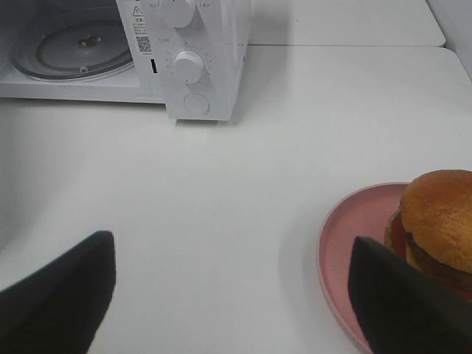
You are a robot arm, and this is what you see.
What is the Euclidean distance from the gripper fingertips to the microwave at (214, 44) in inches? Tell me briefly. The gap is 14.8 inches.
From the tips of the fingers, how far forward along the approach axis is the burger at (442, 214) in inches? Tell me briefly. Still 4.9 inches.
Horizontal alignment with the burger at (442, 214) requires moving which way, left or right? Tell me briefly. Right, as far as I can tell.
